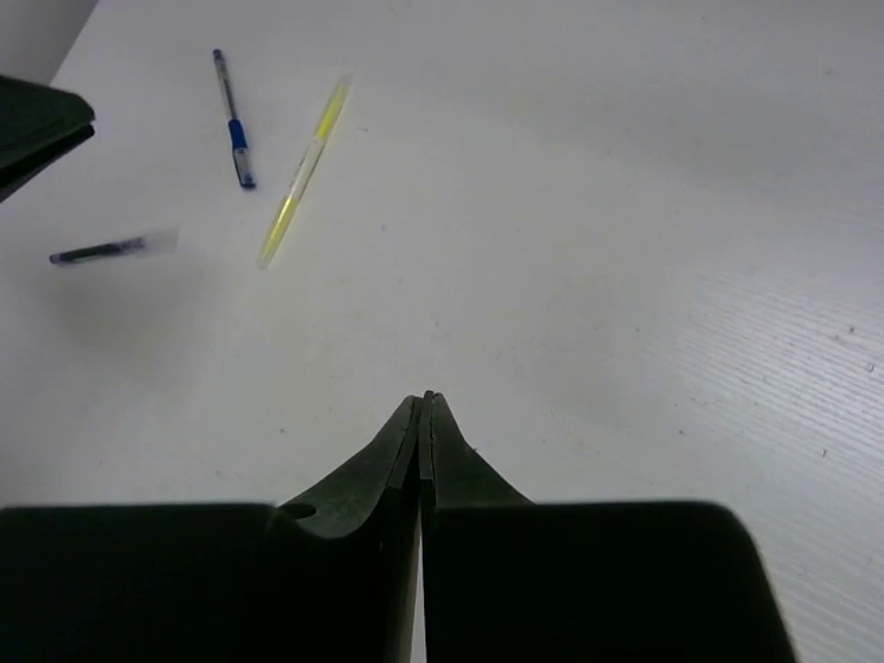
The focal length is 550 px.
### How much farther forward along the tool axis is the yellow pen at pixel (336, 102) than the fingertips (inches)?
Approx. 12 in.

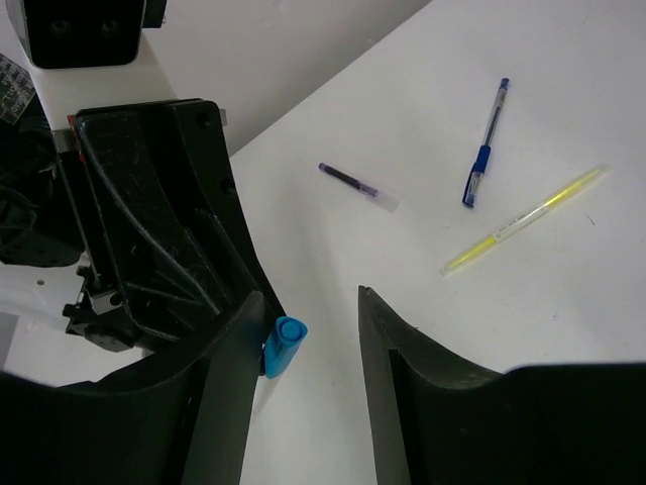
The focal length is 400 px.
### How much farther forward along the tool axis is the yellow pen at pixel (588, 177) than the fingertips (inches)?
Approx. 6 in.

